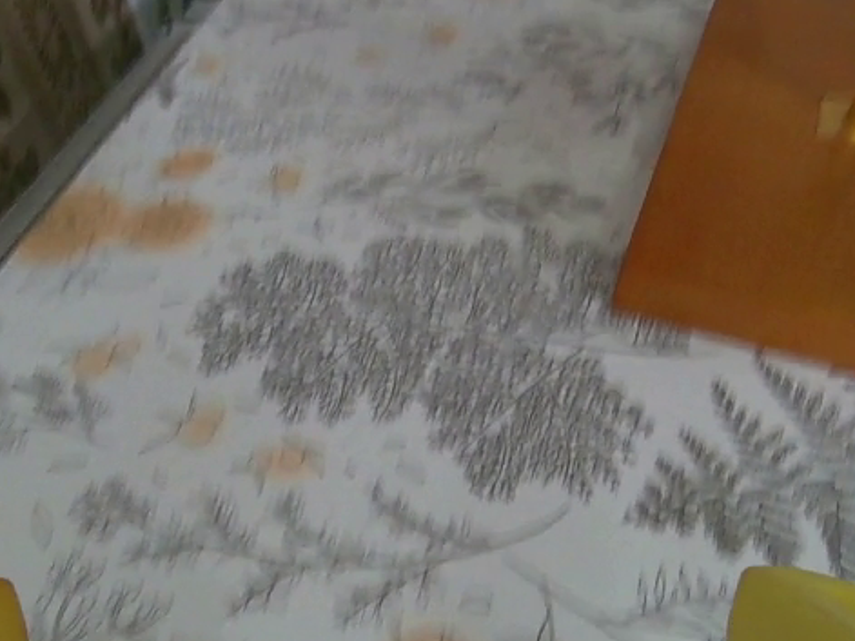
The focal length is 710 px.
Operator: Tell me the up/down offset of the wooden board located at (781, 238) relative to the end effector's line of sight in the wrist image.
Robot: up by 1.0cm
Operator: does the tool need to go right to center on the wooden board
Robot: yes
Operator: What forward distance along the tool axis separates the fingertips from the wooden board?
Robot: around 13.6cm
